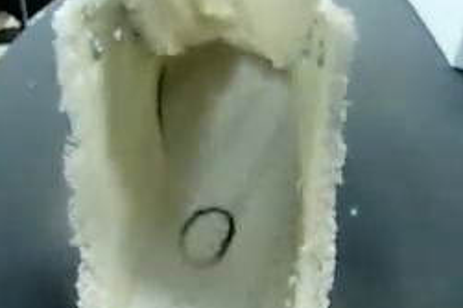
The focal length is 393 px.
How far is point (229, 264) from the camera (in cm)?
15.5
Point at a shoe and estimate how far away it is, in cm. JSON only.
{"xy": [202, 143], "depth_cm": 19.7}
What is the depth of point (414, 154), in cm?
21.5
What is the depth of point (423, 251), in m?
0.175
